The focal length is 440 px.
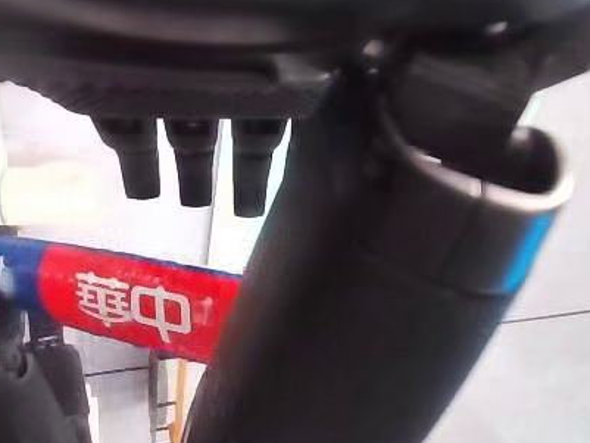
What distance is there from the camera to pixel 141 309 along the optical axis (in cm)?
15.6

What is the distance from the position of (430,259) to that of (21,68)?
58 mm

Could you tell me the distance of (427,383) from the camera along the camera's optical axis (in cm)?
7.2

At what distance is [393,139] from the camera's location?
0.06 m

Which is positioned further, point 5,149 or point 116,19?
point 5,149

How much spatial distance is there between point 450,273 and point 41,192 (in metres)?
0.60

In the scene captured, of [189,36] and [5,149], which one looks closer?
[189,36]

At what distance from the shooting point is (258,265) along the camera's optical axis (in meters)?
0.08

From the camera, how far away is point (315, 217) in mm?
65

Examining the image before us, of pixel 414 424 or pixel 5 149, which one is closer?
pixel 414 424

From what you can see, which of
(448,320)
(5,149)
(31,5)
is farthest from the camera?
(5,149)

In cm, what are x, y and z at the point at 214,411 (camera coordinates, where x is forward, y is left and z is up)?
(8.7, 1.6, -3.8)

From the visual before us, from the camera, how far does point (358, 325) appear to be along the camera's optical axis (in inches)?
2.70

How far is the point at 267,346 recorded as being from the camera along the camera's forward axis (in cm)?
7.4

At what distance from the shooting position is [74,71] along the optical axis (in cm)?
5.3

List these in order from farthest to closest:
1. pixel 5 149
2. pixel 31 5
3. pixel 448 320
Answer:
pixel 5 149
pixel 448 320
pixel 31 5

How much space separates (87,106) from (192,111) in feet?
0.05

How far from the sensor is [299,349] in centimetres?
7.1

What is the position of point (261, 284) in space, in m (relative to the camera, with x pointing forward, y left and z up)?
(0.073, 0.006, -0.010)

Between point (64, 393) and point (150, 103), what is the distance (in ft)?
0.58

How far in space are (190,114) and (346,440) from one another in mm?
61

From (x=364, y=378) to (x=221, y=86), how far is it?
4.9cm

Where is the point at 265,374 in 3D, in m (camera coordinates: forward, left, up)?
(0.075, 0.005, -0.026)
